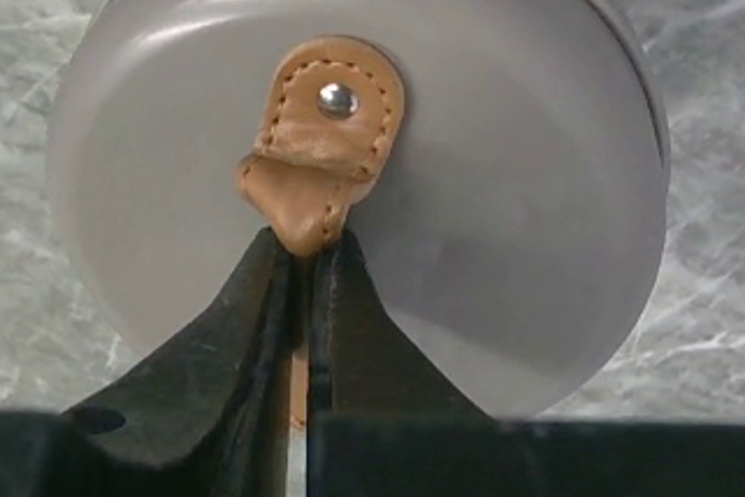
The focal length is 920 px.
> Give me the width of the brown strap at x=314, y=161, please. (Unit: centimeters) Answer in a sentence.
A gripper closing on the brown strap at x=314, y=161 needs an opening of about 1.9 centimeters.
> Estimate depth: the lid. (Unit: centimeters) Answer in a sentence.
The camera sees the lid at a depth of 14.0 centimeters.
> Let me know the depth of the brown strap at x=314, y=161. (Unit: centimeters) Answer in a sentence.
In camera coordinates, the brown strap at x=314, y=161 has a depth of 13.1 centimeters.
